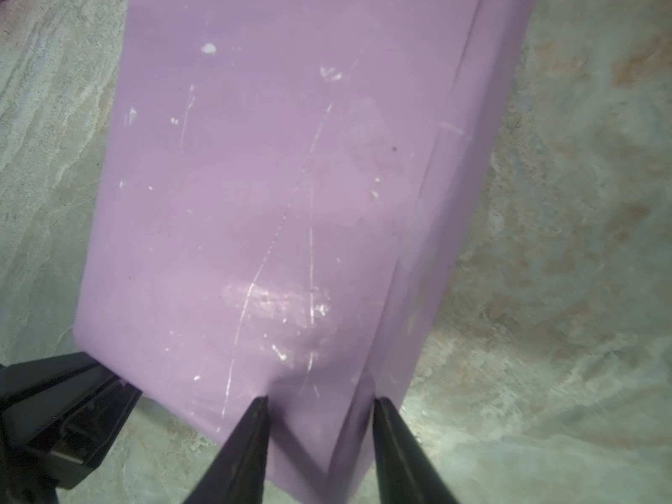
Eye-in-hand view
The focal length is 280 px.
Has pixel <228, 145> got more than 4 cm of space between it and the camera?
Options: Yes | No
=> Yes
how far apart pixel <189, 357> and pixel <311, 338>
Options: 5.0 cm | 9.5 cm
=> 5.0 cm
Quick check: how far is pixel <38, 459> from pixel <228, 145>?
Options: 18.0 cm | 29.6 cm
=> 18.0 cm
Estimate depth: pixel <189, 357>.
Options: 16.1 cm | 25.5 cm | 10.1 cm
=> 10.1 cm
Any idea how far pixel <537, 30> is from pixel <378, 269>?
Options: 35.9 cm | 23.0 cm | 14.8 cm | 56.1 cm
=> 14.8 cm
I'm trying to tell which is farther from the camera, pixel <537, 30> or pixel <378, 269>.
Options: pixel <378, 269> | pixel <537, 30>
=> pixel <537, 30>
